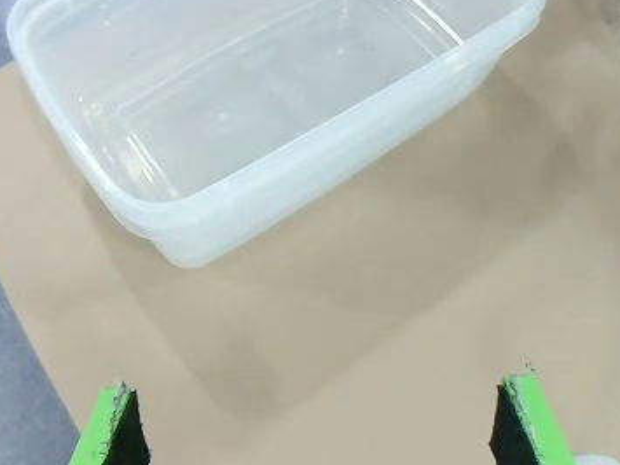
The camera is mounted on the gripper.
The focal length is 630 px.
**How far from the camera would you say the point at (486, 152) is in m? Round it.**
0.47

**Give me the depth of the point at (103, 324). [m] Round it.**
0.40

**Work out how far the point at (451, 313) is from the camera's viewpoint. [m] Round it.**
0.41

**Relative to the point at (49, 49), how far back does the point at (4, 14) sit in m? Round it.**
1.32

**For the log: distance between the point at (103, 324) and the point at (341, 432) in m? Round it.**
0.17

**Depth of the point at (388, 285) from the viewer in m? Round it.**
0.42

